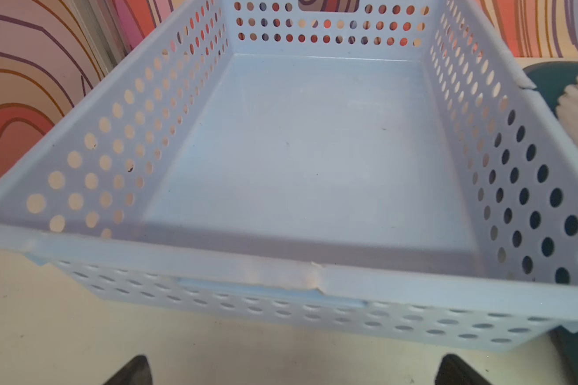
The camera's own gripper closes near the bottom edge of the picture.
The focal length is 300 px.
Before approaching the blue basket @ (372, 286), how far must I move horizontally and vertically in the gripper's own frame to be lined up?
25 mm to the right, 23 mm up.

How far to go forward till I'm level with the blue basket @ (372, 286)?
12 mm.

